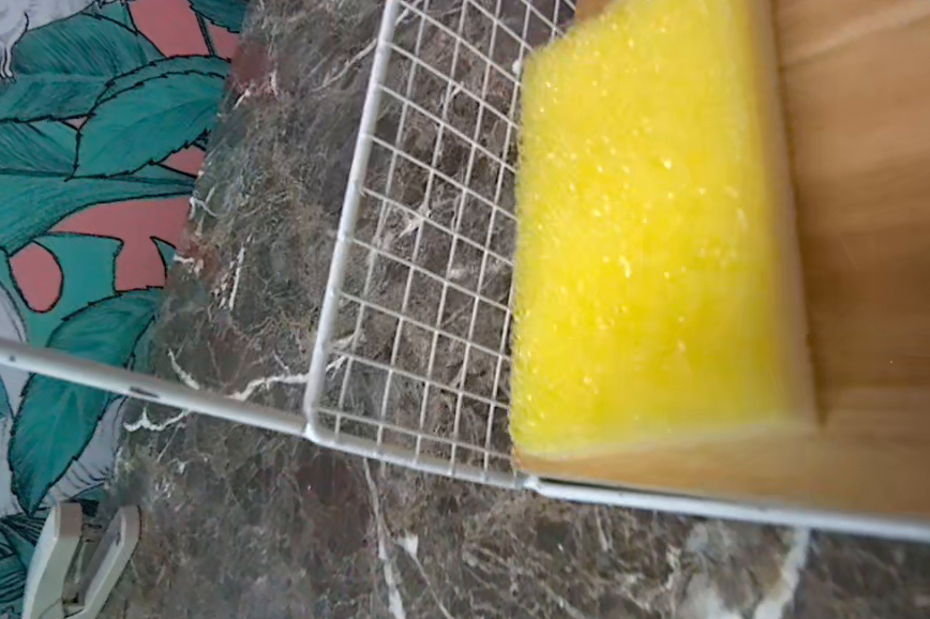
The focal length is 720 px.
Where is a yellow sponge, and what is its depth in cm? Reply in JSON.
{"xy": [659, 290], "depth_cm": 16.2}
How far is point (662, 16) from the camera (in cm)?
18.7
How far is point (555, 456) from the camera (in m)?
0.193
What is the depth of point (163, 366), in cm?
49.4
